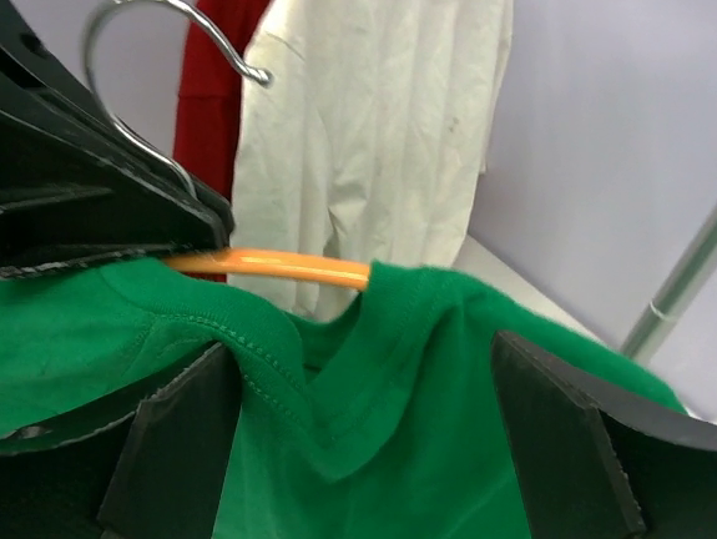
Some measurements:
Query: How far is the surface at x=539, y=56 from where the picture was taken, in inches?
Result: Depth: 23.1 in.
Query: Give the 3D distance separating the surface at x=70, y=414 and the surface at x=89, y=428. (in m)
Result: Around 0.013 m.
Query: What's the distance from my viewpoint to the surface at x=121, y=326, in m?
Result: 0.151 m from the camera.
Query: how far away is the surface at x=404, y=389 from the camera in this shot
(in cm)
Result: I'd estimate 15.1 cm.
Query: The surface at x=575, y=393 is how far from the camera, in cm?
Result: Roughly 9.1 cm.
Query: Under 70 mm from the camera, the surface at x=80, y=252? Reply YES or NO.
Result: NO
